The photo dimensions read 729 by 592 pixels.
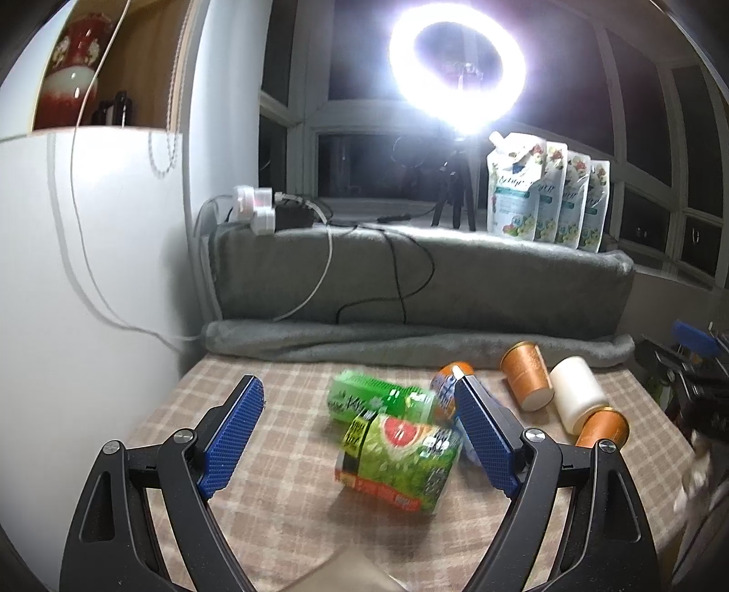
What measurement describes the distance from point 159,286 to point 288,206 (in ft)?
0.834

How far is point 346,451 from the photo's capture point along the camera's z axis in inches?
8.46

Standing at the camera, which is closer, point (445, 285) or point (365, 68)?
point (445, 285)

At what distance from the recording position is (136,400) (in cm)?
31.0

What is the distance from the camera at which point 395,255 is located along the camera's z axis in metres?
0.415

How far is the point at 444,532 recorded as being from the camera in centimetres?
18.5

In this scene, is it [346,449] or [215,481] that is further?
[346,449]

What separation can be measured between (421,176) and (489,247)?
33.32 inches

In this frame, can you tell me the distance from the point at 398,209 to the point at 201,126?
0.886 meters

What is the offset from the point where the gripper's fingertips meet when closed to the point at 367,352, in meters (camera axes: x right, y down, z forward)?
(0.013, 0.041, 0.299)

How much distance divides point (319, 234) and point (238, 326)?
20.6 centimetres

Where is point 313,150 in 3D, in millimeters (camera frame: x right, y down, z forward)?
(-193, -639, 1042)

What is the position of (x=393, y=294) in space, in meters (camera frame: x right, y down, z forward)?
(0.054, -0.014, 0.436)

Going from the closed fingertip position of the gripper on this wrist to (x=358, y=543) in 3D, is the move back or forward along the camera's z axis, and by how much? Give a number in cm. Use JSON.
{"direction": "forward", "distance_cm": 4.9}

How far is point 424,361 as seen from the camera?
0.426m

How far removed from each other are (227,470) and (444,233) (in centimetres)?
42.8

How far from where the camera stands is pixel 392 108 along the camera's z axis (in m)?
0.941

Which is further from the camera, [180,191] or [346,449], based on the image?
[180,191]

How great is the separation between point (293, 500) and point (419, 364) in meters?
0.281

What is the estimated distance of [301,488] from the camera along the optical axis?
23.3 cm

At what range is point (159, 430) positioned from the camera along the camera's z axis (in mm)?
271

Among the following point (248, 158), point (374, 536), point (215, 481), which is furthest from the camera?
point (248, 158)

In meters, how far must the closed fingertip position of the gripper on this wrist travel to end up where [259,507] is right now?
0.203

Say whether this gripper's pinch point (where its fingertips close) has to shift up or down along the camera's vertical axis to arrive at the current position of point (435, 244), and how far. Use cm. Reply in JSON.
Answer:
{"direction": "up", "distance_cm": 12.3}

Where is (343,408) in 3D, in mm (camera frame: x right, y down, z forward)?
(-17, 117, 298)

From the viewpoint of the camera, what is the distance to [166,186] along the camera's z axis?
0.357m

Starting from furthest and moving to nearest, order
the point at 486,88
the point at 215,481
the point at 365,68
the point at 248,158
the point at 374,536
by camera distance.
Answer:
1. the point at 365,68
2. the point at 248,158
3. the point at 486,88
4. the point at 374,536
5. the point at 215,481
